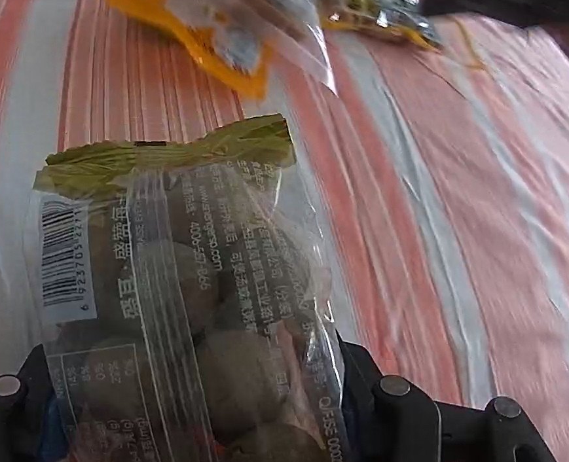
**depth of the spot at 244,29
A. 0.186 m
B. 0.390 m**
A.

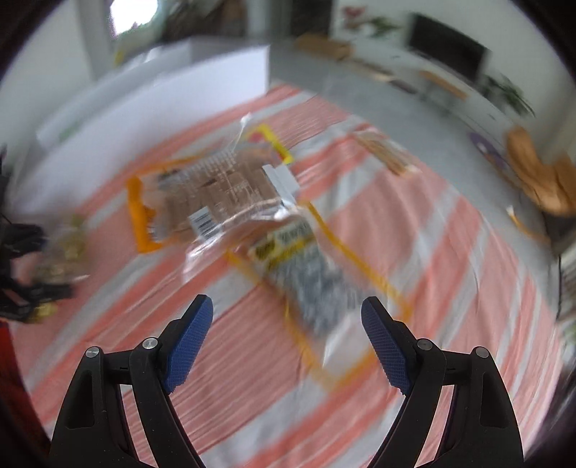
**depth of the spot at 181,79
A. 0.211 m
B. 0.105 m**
A.

